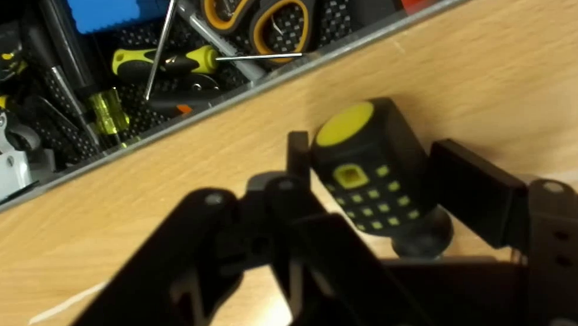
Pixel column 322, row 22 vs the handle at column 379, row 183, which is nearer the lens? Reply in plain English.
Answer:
Out of pixel column 322, row 22 and the handle at column 379, row 183, closest to the camera is the handle at column 379, row 183.
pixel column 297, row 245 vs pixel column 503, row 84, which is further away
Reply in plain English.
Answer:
Comparing how far pixel column 297, row 245 and pixel column 503, row 84 are from the camera, the farther is pixel column 503, row 84.
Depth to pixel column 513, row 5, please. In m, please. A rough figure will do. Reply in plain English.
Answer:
From the lens, pixel column 513, row 5 is about 0.15 meters away.
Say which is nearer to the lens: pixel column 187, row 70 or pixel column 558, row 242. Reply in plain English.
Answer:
Out of pixel column 187, row 70 and pixel column 558, row 242, closest to the camera is pixel column 558, row 242.
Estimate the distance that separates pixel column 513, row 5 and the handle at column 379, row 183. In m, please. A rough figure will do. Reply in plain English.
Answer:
Straight-line distance, pixel column 513, row 5 to the handle at column 379, row 183: 0.08 meters.
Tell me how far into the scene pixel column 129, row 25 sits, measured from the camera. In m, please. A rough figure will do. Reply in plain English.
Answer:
Pixel column 129, row 25 appears at a camera distance of 0.29 meters.
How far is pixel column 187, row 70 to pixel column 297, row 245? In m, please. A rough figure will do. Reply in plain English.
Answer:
Between pixel column 187, row 70 and pixel column 297, row 245, the distance is 0.23 meters.
